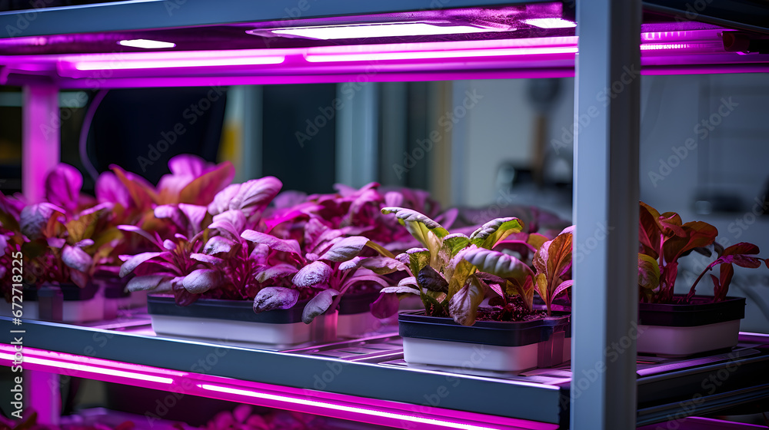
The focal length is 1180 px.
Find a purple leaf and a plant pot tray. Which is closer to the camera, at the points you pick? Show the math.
Purple leaf: at (247, 196), depth ≈ 159.4 cm
Plant pot tray: at (484, 342), depth ≈ 133.4 cm
Depths: 133.4 < 159.4
Closer: plant pot tray
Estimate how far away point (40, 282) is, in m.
1.709
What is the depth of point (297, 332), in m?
1.482
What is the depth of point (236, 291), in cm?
155.3
